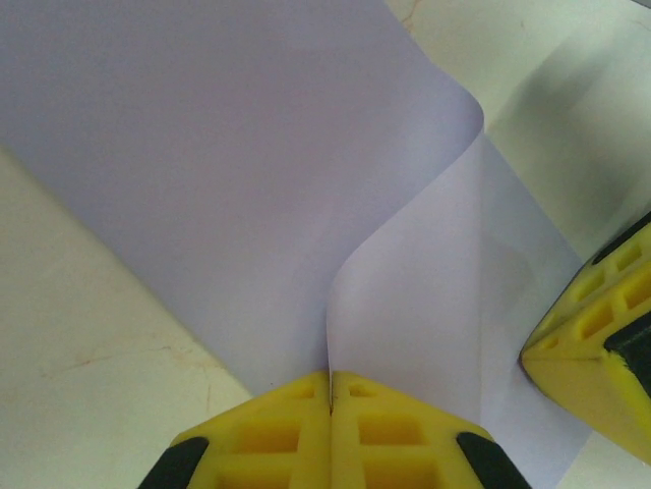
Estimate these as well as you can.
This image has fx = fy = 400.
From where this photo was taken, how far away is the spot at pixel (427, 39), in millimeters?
Close to 117 mm.
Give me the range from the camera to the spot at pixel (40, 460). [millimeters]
Estimated at 85 mm.
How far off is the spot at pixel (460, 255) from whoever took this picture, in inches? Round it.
Its depth is about 5 in.
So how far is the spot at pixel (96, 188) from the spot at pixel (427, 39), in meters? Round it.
The distance is about 0.10 m.
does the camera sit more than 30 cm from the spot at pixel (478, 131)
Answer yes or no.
no
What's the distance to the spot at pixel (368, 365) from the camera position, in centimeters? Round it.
Looks like 10 cm.
